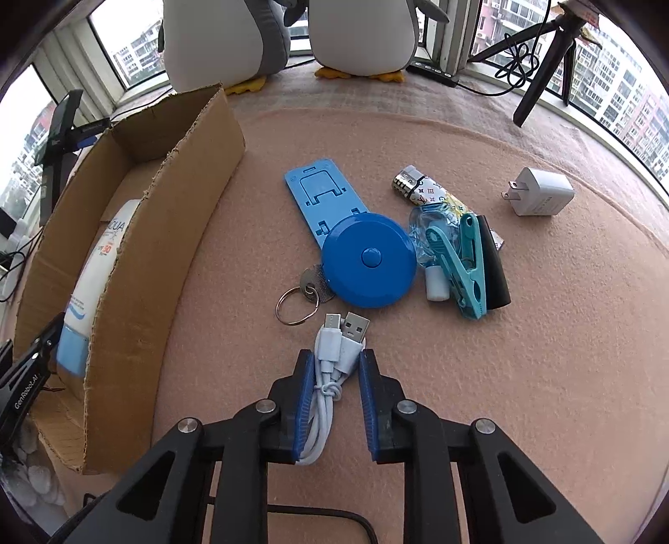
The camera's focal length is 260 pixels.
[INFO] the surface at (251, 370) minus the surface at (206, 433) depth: 6cm
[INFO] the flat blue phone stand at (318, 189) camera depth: 16cm
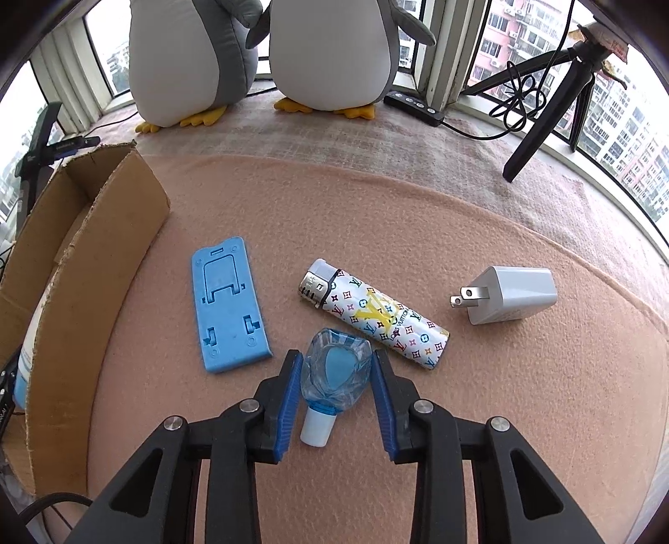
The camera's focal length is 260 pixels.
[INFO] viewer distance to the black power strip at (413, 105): 21cm
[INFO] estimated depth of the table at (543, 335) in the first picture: 12cm
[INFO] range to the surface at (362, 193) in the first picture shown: 16cm
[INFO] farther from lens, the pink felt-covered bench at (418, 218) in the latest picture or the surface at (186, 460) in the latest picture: the pink felt-covered bench at (418, 218) in the latest picture
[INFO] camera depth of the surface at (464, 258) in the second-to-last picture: 12cm
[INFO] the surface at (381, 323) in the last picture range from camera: 12cm
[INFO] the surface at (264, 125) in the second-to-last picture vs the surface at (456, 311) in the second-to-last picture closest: the surface at (456, 311) in the second-to-last picture
